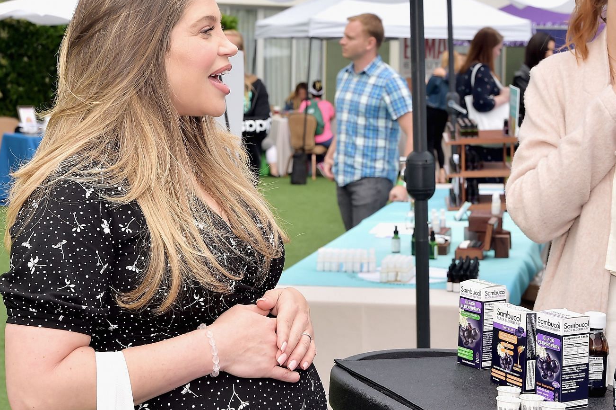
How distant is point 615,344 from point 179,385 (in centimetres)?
94

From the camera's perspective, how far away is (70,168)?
4.47 ft

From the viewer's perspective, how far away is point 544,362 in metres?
1.54

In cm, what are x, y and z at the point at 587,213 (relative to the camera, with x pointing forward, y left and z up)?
(190, -56, -2)

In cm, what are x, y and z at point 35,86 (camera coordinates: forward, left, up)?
(1281, 381, 165)

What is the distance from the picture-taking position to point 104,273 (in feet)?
4.33

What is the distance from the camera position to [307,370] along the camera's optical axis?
5.39 ft

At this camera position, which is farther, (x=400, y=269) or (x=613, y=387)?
(x=400, y=269)

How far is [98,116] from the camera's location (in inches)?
57.7

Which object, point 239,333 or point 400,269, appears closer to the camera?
point 239,333

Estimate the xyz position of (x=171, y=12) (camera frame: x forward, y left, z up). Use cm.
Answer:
(151, 22, 31)

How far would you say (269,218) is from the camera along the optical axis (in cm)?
168

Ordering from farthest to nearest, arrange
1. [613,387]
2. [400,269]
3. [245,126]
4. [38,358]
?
[245,126] → [400,269] → [613,387] → [38,358]

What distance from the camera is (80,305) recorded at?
1.28 m

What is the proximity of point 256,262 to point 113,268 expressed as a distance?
282 millimetres

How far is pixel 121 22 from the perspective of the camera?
1.48 metres

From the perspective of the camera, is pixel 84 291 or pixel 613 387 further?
pixel 613 387

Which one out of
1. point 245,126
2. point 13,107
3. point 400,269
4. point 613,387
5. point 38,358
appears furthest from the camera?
point 13,107

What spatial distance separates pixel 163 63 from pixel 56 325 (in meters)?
0.48

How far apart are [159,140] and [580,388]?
797 mm

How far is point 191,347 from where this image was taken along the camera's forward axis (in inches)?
55.1

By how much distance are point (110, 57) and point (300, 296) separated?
53 cm

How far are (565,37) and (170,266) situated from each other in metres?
1.21
